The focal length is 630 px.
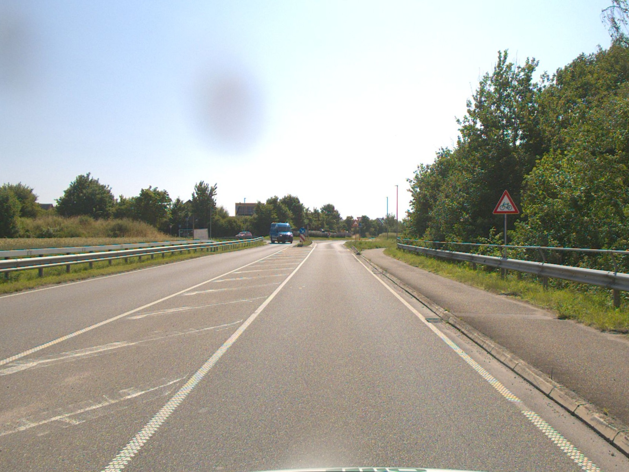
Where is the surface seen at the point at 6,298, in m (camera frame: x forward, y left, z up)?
(14.48, 6.86, -1.33)

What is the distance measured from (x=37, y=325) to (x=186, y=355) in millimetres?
3695

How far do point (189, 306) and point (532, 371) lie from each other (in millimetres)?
8228

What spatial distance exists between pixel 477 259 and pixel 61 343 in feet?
55.8

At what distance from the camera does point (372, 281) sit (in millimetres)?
20827

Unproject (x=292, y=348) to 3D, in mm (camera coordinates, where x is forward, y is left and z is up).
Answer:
(8626, 298, -1454)

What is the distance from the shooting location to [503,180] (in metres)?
29.5

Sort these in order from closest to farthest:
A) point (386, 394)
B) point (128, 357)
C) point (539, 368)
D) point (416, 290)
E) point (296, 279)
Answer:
point (386, 394) < point (539, 368) < point (128, 357) < point (416, 290) < point (296, 279)

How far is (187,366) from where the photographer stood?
293 inches

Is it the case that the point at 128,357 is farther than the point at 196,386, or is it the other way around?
the point at 128,357

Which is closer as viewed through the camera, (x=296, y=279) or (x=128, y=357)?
(x=128, y=357)

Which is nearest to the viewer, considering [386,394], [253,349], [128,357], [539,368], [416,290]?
[386,394]

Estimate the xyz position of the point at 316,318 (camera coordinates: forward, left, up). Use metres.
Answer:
(11.76, -0.03, -1.45)

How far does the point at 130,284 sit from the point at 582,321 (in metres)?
12.6

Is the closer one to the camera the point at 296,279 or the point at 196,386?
the point at 196,386

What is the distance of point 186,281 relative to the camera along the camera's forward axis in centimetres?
2011

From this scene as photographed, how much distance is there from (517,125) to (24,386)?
28015 mm

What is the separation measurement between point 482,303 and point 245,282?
28.0 feet

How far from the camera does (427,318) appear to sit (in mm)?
11928

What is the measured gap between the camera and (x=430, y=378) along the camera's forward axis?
22.4 ft

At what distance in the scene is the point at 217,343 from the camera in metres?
8.97

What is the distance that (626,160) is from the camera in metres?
16.3

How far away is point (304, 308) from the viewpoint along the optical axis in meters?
13.2
